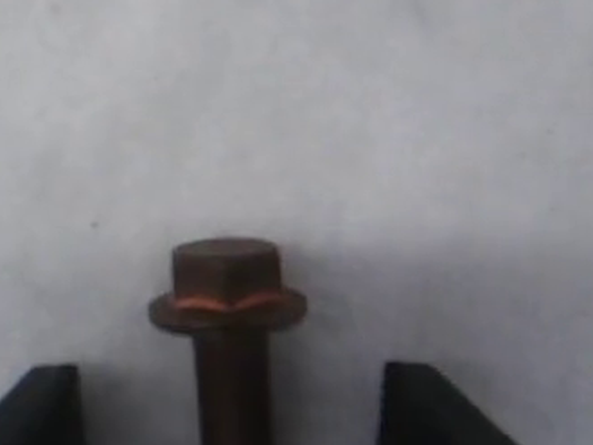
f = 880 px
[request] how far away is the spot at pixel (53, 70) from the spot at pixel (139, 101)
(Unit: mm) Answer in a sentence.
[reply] The estimated distance from the spot at pixel (53, 70) to the spot at pixel (139, 101) is 12 mm.
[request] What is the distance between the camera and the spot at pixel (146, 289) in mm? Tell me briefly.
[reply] The depth of the spot at pixel (146, 289) is 122 mm.
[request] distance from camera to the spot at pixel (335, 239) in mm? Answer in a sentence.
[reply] Seen from the camera, the spot at pixel (335, 239) lies at a depth of 124 mm.
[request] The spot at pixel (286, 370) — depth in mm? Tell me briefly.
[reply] The depth of the spot at pixel (286, 370) is 125 mm.
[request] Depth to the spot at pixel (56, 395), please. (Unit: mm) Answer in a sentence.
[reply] In this image, the depth of the spot at pixel (56, 395) is roughly 103 mm.
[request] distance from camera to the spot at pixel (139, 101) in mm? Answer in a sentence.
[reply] The spot at pixel (139, 101) appears at a camera distance of 119 mm.
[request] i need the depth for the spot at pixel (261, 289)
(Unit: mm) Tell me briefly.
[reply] The depth of the spot at pixel (261, 289) is 103 mm.
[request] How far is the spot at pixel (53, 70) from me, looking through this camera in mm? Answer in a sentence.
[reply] From the lens, the spot at pixel (53, 70) is about 118 mm away.
